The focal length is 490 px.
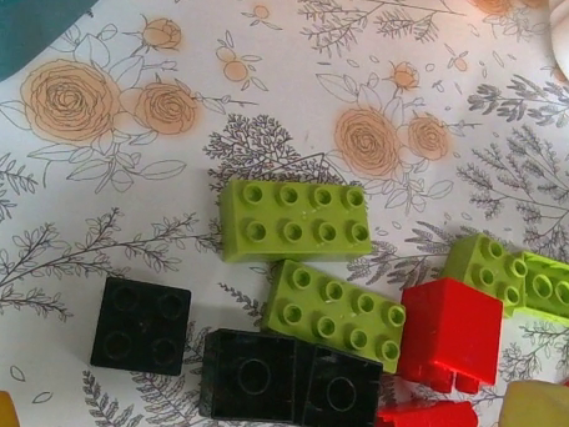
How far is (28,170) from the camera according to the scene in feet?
0.613

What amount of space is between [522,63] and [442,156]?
113mm

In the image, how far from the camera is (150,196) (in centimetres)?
20.4

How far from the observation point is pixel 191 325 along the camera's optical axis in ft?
0.637

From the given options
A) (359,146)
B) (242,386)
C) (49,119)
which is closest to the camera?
(242,386)

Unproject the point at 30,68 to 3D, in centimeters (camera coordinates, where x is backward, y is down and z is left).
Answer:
(-20.1, -6.2, 10.8)

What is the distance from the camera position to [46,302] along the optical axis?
17.5 centimetres

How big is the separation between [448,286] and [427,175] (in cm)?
7.8

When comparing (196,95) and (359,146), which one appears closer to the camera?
(196,95)

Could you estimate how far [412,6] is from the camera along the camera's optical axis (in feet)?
1.021

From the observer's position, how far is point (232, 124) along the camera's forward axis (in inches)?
9.13

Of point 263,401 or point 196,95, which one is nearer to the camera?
point 263,401

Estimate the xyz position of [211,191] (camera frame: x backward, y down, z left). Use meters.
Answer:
(-0.217, -0.010, 0.033)

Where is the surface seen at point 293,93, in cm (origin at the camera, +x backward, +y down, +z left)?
(-25.3, -6.2, -0.4)

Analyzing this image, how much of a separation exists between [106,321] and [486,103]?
0.259 metres

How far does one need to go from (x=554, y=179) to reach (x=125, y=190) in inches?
10.24

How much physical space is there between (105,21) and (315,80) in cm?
10.8

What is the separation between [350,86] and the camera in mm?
269

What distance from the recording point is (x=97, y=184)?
0.646 ft

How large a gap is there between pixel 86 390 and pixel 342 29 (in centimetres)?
22.7

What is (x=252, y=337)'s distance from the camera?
0.594ft

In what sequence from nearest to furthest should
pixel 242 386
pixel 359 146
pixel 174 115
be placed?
pixel 242 386
pixel 174 115
pixel 359 146

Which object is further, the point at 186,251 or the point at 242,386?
the point at 186,251
